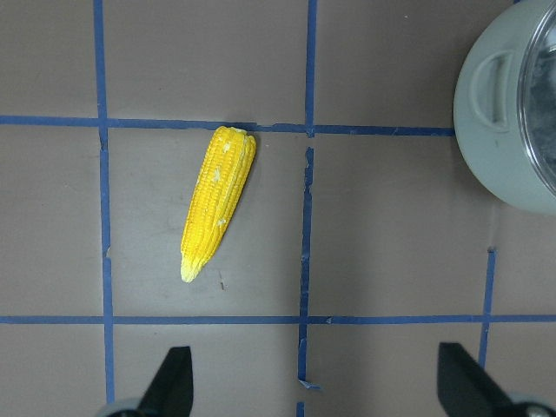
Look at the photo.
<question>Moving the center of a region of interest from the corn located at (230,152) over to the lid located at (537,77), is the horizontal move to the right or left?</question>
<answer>Right.</answer>
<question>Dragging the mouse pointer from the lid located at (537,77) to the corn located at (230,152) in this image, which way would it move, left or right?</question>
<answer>Left.</answer>
